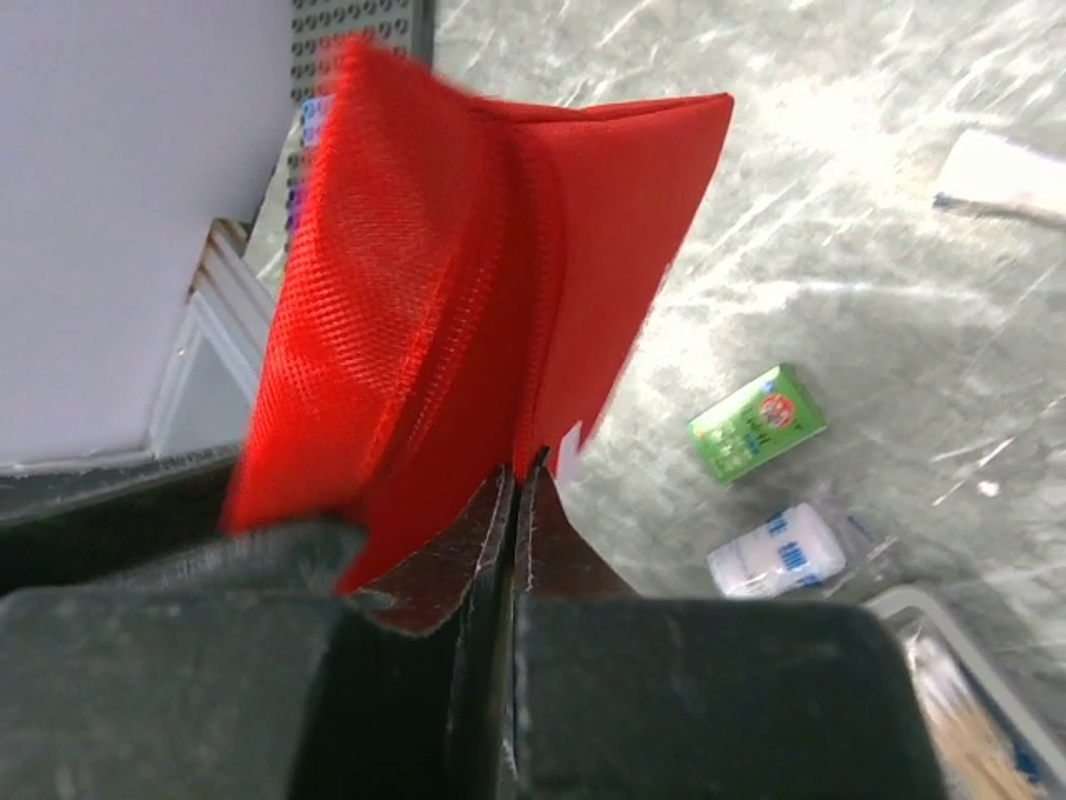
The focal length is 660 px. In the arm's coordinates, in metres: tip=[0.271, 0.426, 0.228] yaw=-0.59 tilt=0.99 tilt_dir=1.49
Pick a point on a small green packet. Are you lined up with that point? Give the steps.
Small green packet: at (768, 415)
Where the gripper would land if lowered straight down: (778, 418)
Offset right in the picture ≈ -0.005 m
Offset up in the picture ≈ 0.002 m
Picture right, in the arm's axes = (cos(yaw), sin(yaw)) = (cos(-0.59), sin(-0.59)) = (0.831, -0.556)
Picture up, in the arm's axes = (-sin(yaw), cos(yaw)) = (0.556, 0.831)
Move = offset right * picture right + offset up * picture up = -0.005 * (0.831, -0.556) + 0.002 * (0.556, 0.831) = (-0.003, 0.004) m
New position = tip + move = (0.271, 0.426) + (-0.003, 0.004) = (0.268, 0.430) m
Distance to move = sqrt((-0.003)^2 + 0.004^2) = 0.005 m
Lined up (within 0.02 m)? 0.005 < 0.02, so yes
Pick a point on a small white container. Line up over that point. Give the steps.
Small white container: at (793, 550)
Where the gripper would land if lowered straight down: (778, 418)
Offset right in the picture ≈ 0.011 m
Offset up in the picture ≈ -0.056 m
Picture right, in the arm's axes = (cos(yaw), sin(yaw)) = (cos(-0.59), sin(-0.59)) = (0.831, -0.556)
Picture up, in the arm's axes = (-sin(yaw), cos(yaw)) = (0.556, 0.831)
Move = offset right * picture right + offset up * picture up = 0.011 * (0.831, -0.556) + (-0.056) * (0.556, 0.831) = (-0.022, -0.053) m
New position = tip + move = (0.271, 0.426) + (-0.022, -0.053) = (0.249, 0.373) m
Distance to move = sqrt((-0.022)^2 + (-0.053)^2) = 0.057 m
Lined up before moving (within 0.02 m)? 0.057 >= 0.02, so no
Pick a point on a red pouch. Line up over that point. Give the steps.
Red pouch: at (487, 245)
Where the gripper would land if lowered straight down: (778, 418)
Offset right in the picture ≈ 0.014 m (measured parallel to the ground, though from here the point appears left of the landing spot)
Offset up in the picture ≈ 0.048 m
Picture right, in the arm's axes = (cos(yaw), sin(yaw)) = (cos(-0.59), sin(-0.59)) = (0.831, -0.556)
Picture up, in the arm's axes = (-sin(yaw), cos(yaw)) = (0.556, 0.831)
Move = offset right * picture right + offset up * picture up = 0.014 * (0.831, -0.556) + 0.048 * (0.556, 0.831) = (0.038, 0.032) m
New position = tip + move = (0.271, 0.426) + (0.038, 0.032) = (0.309, 0.458) m
Distance to move = sqrt(0.038^2 + 0.032^2) = 0.050 m
Lined up before moving (within 0.02 m)? 0.050 >= 0.02, so no
